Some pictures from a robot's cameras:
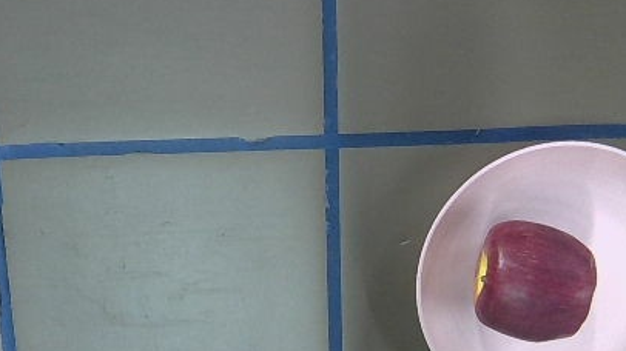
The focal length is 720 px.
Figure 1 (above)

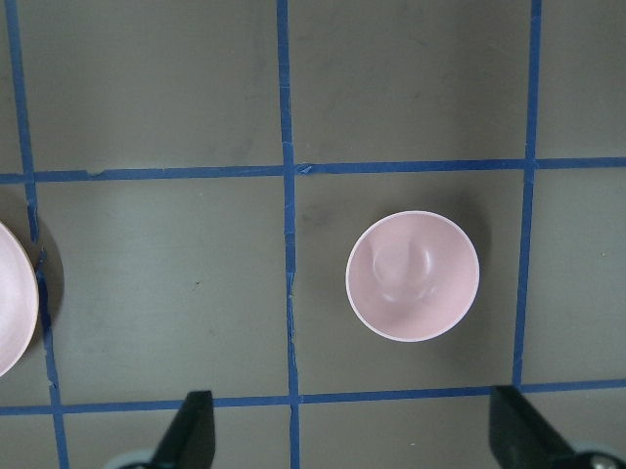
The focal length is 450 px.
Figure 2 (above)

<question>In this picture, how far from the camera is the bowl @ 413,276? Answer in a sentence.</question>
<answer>Relative to the camera, the bowl @ 413,276 sits at a depth of 45.2 centimetres.</answer>
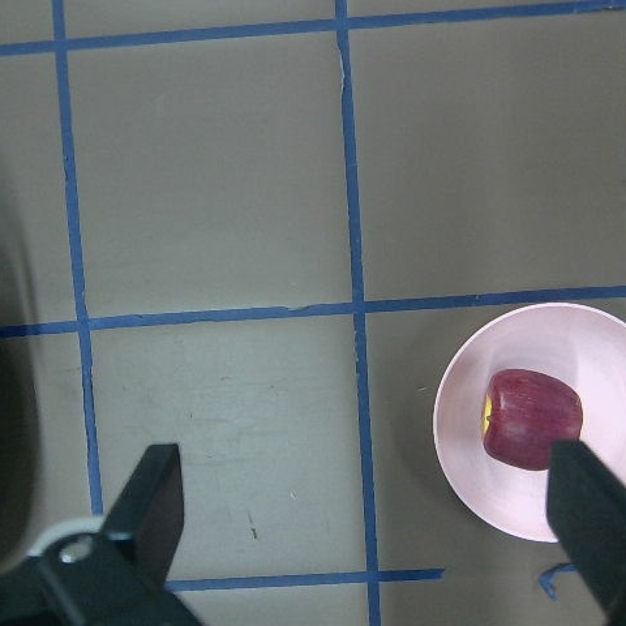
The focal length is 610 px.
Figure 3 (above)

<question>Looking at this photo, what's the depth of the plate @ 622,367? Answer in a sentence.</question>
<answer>In camera coordinates, the plate @ 622,367 has a depth of 51.2 centimetres.</answer>
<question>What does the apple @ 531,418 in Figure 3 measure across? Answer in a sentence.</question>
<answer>The real-world width of the apple @ 531,418 in Figure 3 is close to 6.5 centimetres.</answer>
